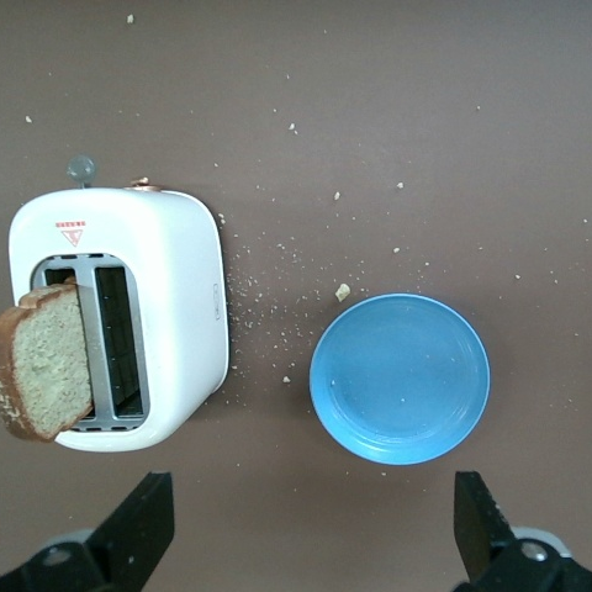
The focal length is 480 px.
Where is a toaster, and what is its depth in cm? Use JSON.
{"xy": [139, 249], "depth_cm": 37.1}
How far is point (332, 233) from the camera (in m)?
0.524
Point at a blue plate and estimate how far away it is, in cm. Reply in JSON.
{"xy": [400, 369], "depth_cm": 54.2}
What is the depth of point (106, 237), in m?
0.369
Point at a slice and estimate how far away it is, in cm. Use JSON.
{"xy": [38, 366], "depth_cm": 33.7}
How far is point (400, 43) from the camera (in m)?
0.486
